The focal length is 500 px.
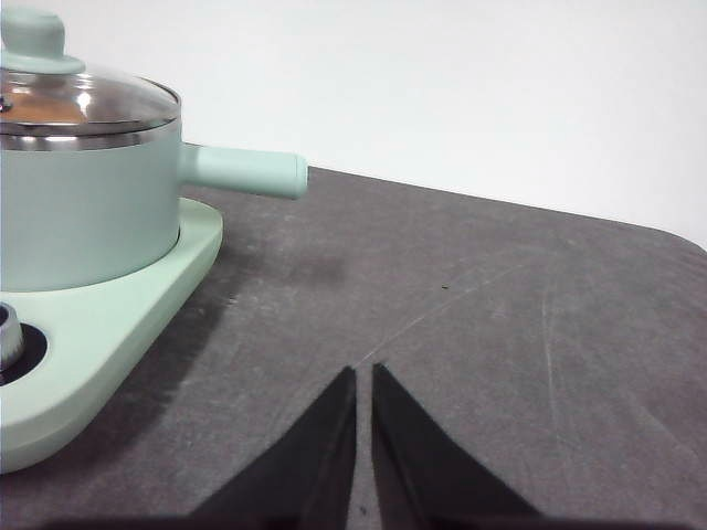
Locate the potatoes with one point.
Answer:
[43, 112]

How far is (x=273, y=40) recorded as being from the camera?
65.8 cm

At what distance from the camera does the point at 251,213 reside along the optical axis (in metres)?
0.544

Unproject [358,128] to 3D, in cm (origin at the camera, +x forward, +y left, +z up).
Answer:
(70.2, 0.5, 19.0)

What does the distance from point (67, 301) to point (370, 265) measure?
27.4 cm

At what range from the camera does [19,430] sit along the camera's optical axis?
199mm

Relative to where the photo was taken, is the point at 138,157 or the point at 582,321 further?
the point at 582,321

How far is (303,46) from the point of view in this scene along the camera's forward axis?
0.660 m

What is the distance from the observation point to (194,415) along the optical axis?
11.21 inches

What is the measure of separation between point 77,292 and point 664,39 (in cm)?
71.1

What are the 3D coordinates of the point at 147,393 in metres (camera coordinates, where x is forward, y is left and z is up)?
(0.294, 0.126, -0.077)

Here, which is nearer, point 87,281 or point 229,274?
point 87,281

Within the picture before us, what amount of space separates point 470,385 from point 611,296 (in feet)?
0.817

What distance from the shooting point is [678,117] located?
671 millimetres

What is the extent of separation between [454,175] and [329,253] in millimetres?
308

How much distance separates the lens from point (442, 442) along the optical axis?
85 millimetres

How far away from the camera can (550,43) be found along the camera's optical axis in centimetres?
64.3

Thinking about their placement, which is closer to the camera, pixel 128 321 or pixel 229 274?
pixel 128 321
